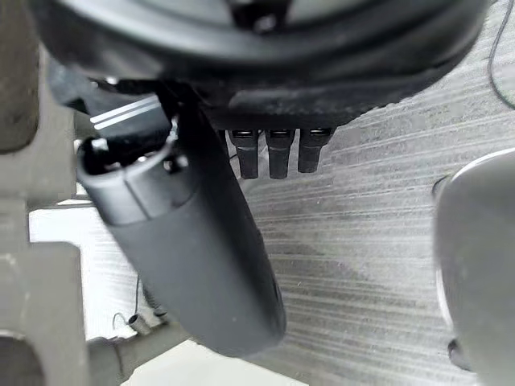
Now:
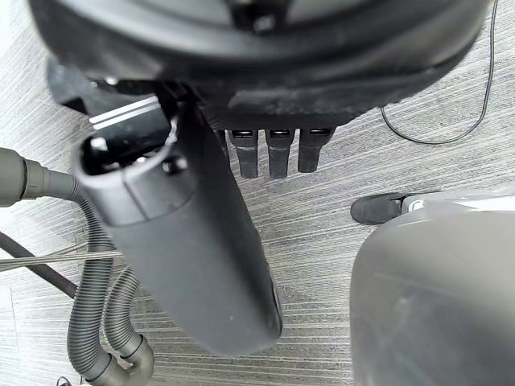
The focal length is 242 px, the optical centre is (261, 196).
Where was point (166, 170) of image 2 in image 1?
on the gripper
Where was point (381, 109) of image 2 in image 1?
[490, 73]
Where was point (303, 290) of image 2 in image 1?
[361, 269]
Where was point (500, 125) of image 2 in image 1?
out of view
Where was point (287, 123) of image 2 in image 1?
on the gripper
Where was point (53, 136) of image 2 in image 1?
hidden
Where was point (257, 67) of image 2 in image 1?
on the gripper
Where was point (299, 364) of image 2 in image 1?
[346, 341]
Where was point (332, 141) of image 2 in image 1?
[420, 109]
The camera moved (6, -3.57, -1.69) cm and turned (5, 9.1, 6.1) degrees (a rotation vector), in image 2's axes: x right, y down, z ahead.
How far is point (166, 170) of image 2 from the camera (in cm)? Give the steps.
Match in image 1: it moves with the camera, so can't triangulate
Depth ≈ 4.9 cm
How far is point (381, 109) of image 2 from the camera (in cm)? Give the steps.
Match in image 1: (490, 73)
Lens distortion: too large to triangulate
Depth ≈ 54.7 cm
